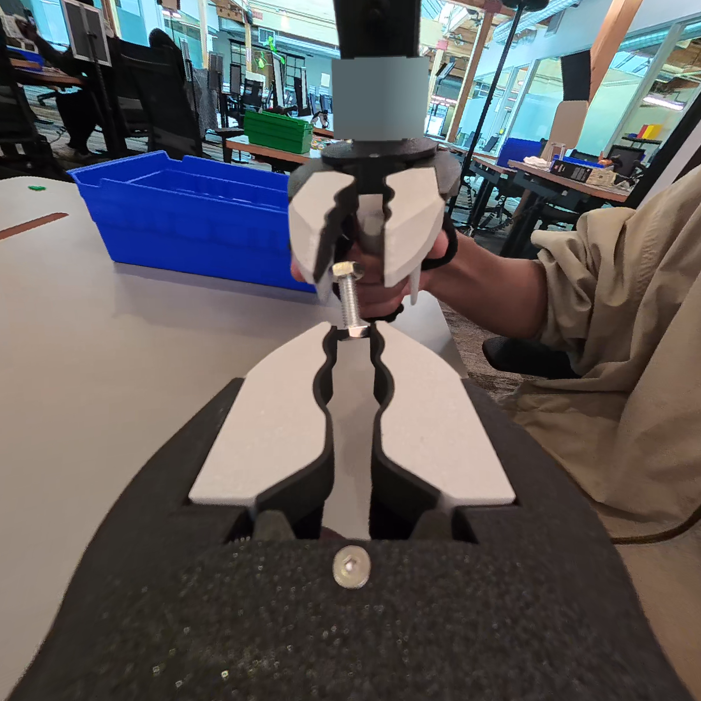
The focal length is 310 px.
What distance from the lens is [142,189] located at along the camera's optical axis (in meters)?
0.340

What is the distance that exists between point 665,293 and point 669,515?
0.216m

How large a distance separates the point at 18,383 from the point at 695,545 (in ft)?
1.861

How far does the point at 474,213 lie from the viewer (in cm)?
358.4

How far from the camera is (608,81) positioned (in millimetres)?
3994

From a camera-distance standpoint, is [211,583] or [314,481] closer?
[211,583]

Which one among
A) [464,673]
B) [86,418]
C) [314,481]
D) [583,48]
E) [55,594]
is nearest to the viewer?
[464,673]

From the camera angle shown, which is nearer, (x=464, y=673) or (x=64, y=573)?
(x=464, y=673)

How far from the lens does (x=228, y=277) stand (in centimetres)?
41.9

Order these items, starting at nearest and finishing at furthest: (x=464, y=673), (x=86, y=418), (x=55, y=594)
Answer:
(x=464, y=673) → (x=55, y=594) → (x=86, y=418)

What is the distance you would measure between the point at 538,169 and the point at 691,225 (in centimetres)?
224.5

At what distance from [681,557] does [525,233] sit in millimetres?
3035

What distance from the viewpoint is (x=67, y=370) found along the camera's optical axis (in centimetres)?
26.1

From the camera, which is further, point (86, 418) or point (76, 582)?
point (86, 418)

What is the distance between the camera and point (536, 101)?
15.375ft

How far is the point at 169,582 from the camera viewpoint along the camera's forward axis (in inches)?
1.89

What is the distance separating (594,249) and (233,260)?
43.9 cm

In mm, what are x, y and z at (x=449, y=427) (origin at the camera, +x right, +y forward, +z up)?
(25, 78, -19)

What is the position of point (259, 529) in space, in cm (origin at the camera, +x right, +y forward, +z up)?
(-1.6, 5.8, -3.2)

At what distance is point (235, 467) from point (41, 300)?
0.392 meters

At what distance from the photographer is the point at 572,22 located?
4223 millimetres

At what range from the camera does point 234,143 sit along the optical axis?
1.501 m

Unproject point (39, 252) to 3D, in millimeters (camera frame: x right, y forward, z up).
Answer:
(-384, 396, 122)
